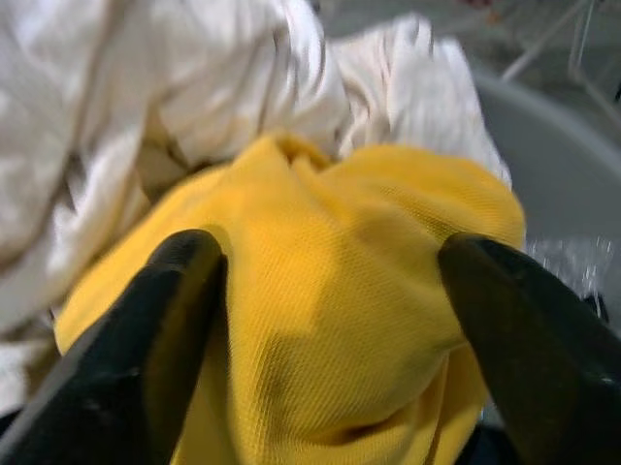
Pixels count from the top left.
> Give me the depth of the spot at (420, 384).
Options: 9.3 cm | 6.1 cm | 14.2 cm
9.3 cm
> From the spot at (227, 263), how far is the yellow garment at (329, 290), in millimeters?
26 mm.
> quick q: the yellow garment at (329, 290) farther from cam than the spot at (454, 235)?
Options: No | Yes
No
